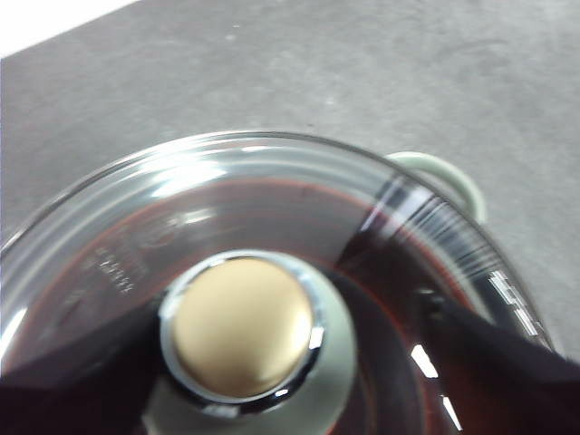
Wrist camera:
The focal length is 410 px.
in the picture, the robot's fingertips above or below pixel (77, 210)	below
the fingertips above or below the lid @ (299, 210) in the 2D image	below
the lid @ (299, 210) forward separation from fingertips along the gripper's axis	0.089 m
